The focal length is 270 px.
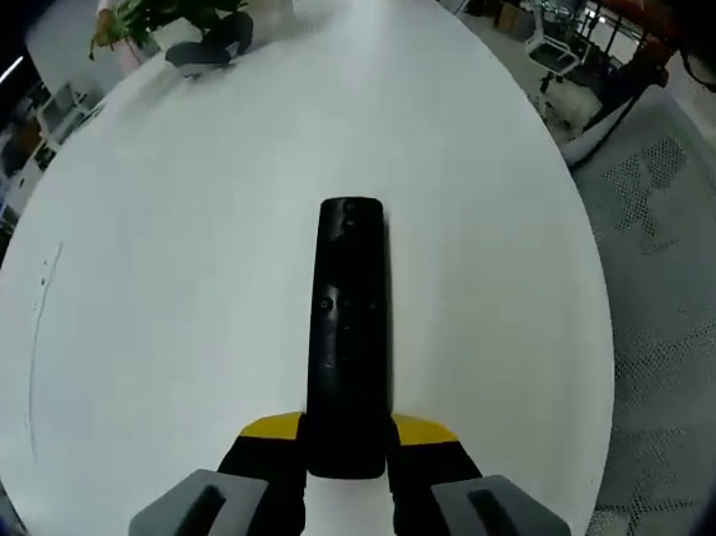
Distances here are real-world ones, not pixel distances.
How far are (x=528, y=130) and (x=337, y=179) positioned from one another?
216 mm

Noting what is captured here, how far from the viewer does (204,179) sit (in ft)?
0.631

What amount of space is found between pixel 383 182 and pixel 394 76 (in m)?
0.178

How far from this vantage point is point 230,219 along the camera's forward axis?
0.173 m

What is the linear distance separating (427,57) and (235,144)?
289 mm

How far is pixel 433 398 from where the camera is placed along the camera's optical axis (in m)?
0.125

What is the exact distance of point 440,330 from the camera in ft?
0.457

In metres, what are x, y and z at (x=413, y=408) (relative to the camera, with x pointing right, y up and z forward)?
(0.029, -0.072, 0.123)

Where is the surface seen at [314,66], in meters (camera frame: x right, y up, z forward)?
(-0.053, 0.261, 0.272)

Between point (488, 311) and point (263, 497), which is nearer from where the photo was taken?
point (263, 497)

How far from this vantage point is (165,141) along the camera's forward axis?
0.226 meters

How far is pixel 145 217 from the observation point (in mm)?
181

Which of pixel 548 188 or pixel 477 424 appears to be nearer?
pixel 477 424

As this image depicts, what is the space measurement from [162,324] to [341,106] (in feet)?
0.786

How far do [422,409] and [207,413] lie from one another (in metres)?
0.121

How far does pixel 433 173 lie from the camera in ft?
0.607

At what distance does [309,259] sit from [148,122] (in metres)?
0.361

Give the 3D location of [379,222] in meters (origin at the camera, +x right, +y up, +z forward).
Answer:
(0.012, 0.025, 0.146)

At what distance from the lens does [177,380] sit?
0.420 feet

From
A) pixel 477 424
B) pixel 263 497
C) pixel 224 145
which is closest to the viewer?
pixel 263 497

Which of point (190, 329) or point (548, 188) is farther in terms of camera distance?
point (548, 188)

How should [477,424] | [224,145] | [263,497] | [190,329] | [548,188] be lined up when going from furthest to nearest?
[224,145] → [548,188] → [190,329] → [477,424] → [263,497]

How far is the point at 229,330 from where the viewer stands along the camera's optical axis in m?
0.141
